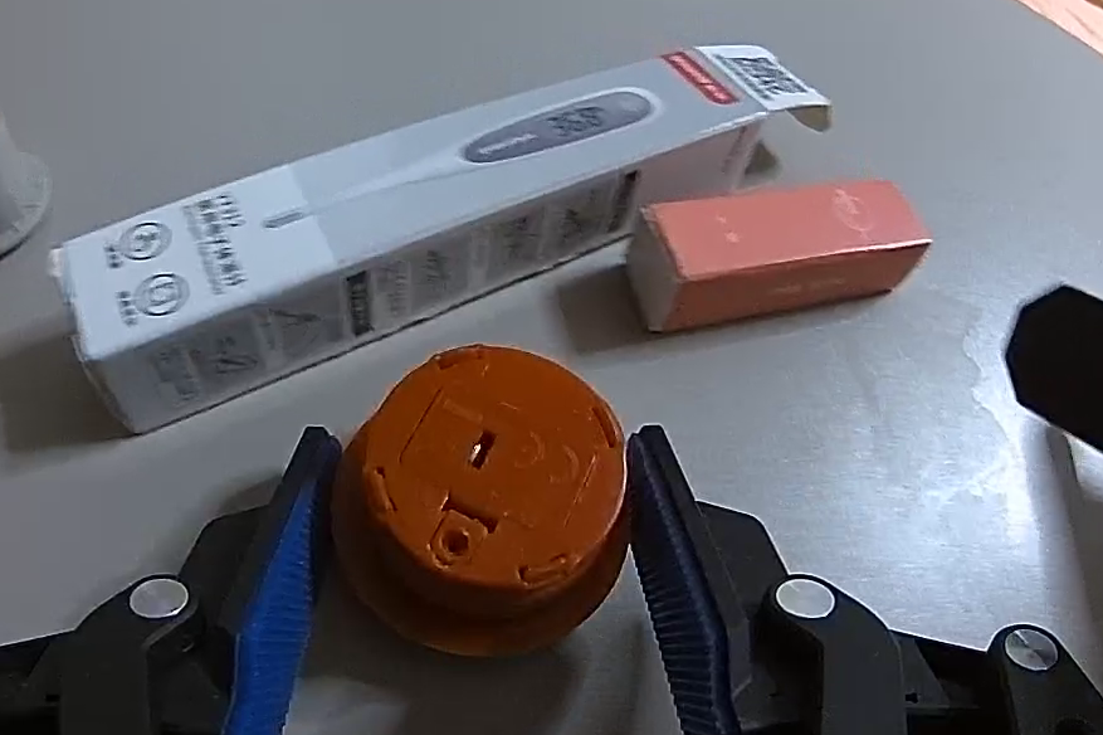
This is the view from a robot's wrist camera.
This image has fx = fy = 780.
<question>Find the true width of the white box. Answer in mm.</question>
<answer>34 mm</answer>
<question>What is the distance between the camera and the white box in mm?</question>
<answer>116 mm</answer>
